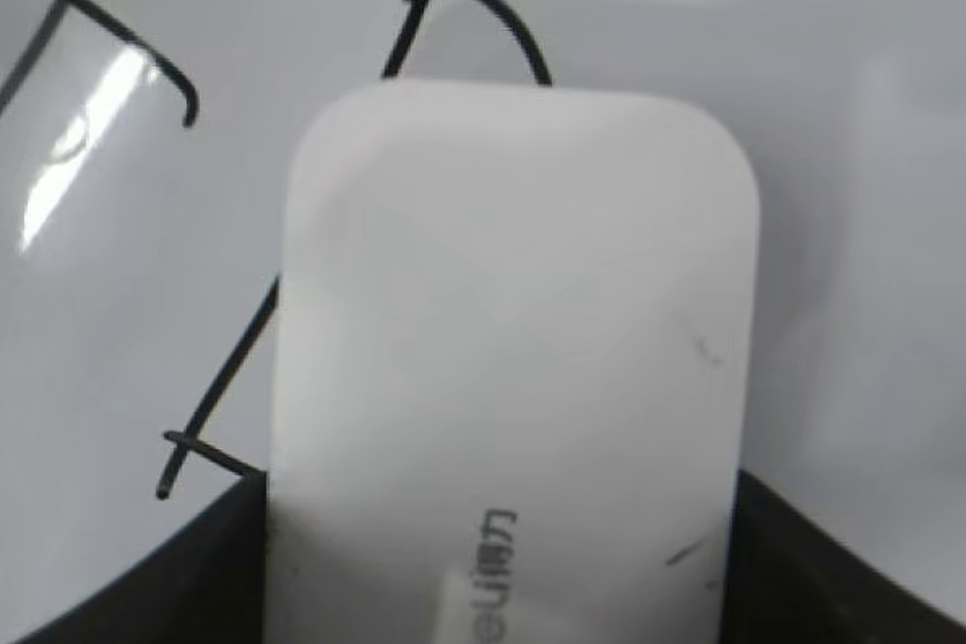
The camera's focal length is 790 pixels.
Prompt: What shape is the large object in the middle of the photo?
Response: It is a rectangle with rounded corners.

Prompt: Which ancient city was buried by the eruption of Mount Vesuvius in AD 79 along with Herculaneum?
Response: Pompeii

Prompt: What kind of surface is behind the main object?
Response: A glossy white surface, like a whiteboard

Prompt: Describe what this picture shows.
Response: A white rounded block with "deli" branding sits over black marker lines on a glossy white surface, with dark gripper fingers at the lower edges.

Prompt: What is the Euclidean distance from the gripper fingertips to the eraser at x=512, y=404 (cm)?
Response: 2.8

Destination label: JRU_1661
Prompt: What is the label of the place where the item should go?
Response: JRU_1661

